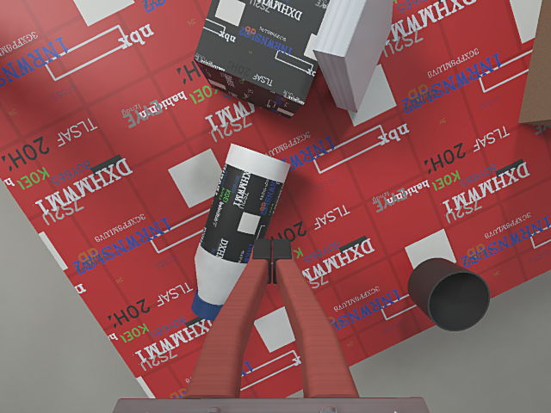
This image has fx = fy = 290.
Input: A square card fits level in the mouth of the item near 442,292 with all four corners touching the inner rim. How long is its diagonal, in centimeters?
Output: 5.2
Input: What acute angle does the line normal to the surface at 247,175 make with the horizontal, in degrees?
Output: 78
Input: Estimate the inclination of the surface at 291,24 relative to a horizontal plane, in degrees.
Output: 0
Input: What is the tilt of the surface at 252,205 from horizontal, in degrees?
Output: 13
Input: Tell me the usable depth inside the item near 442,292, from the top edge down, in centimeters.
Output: 3.1
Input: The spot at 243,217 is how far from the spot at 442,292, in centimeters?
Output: 20.9
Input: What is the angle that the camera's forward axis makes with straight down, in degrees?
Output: 11
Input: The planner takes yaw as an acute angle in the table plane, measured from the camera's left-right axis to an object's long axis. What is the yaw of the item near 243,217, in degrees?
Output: 71
